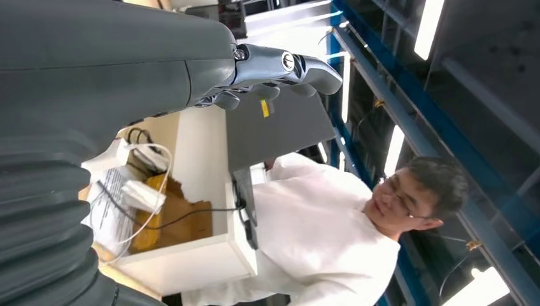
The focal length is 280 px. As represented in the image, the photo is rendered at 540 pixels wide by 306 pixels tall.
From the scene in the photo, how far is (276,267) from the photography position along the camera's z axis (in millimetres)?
680
